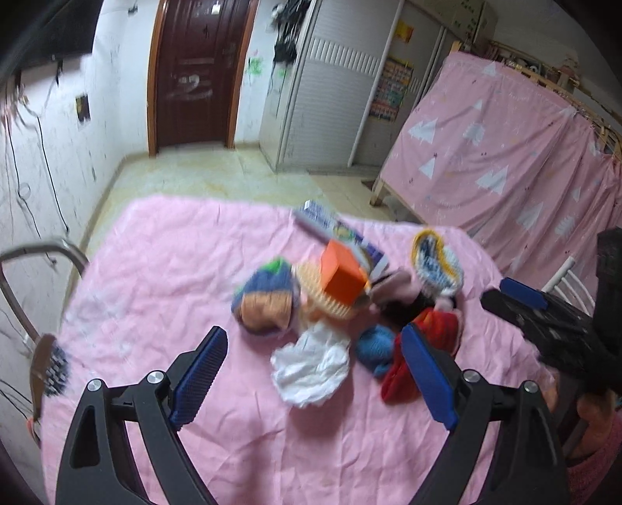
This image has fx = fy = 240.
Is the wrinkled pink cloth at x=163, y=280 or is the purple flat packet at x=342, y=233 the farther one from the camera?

The purple flat packet.

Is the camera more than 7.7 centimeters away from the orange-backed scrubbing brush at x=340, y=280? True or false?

True

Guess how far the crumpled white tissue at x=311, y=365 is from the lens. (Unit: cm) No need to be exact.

It's roughly 14 centimeters from the lens.

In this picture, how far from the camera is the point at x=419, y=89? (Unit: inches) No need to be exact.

It's roughly 70 inches from the lens.

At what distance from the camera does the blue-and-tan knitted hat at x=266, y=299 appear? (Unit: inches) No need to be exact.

It's about 6 inches away.

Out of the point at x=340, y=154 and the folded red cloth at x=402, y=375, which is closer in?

The folded red cloth at x=402, y=375 is nearer the lens.

